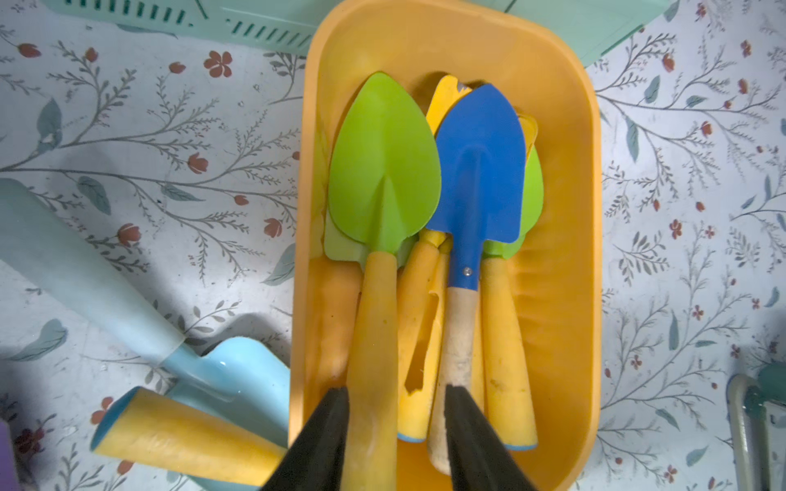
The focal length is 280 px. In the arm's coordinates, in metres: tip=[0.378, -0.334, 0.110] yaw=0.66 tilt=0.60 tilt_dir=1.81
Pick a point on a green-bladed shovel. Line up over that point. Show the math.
Green-bladed shovel: pixel (385, 170)
Going straight down, the gripper lands at: (379, 377)
Gap right in the picture ≈ 0.013 m
Gap up in the picture ≈ 0.096 m
Picture right, in the arm's axes = (cos(yaw), sin(yaw)) = (cos(0.66), sin(0.66)) = (0.790, 0.613)
Picture up, in the arm's axes = (-sin(yaw), cos(yaw)) = (-0.613, 0.790)
Move = gap right · picture right + gap up · picture up = 0.013 · (0.790, 0.613) + 0.096 · (-0.613, 0.790) = (-0.049, 0.084) m
New position = tip + move = (0.378, -0.334) + (-0.049, 0.084) = (0.329, -0.250) m
Length of the move = √((-0.049)² + 0.084²) = 0.097 m
Lined up before the move (within 0.02 m)? 0.097 ≥ 0.02, so no
